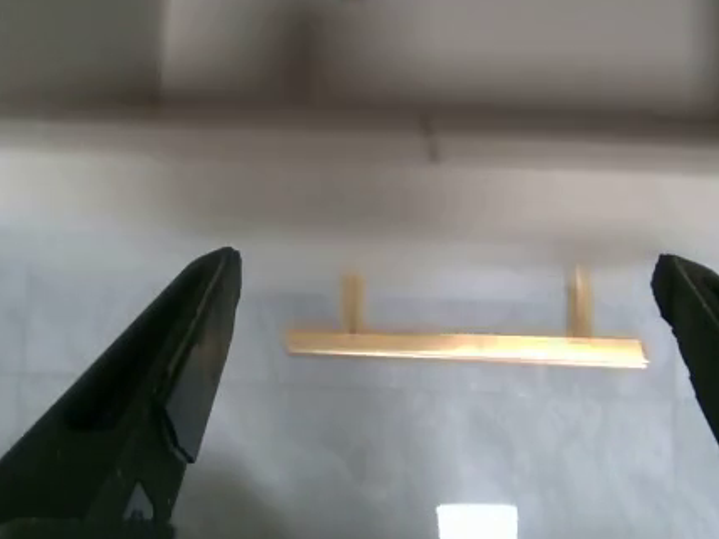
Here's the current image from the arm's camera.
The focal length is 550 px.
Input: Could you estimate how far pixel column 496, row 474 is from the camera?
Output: 0.285 meters
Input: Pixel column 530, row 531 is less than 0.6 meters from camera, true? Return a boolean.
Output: True
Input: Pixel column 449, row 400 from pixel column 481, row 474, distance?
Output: 0.042 meters
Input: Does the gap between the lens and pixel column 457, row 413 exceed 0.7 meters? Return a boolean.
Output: False
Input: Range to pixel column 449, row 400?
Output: 0.292 meters
